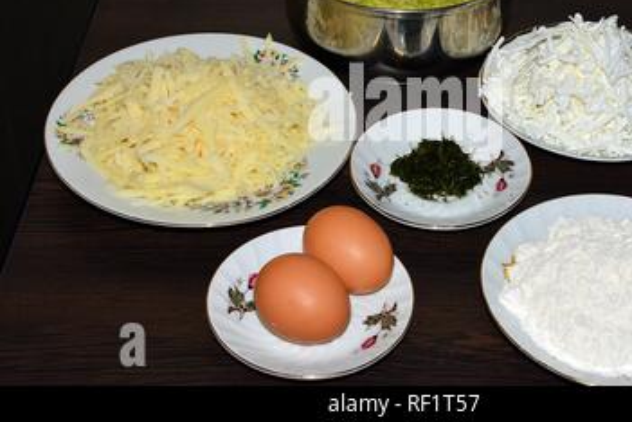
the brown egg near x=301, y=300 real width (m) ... 0.05
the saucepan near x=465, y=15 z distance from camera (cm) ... 106
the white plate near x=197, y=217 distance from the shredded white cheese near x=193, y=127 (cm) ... 8
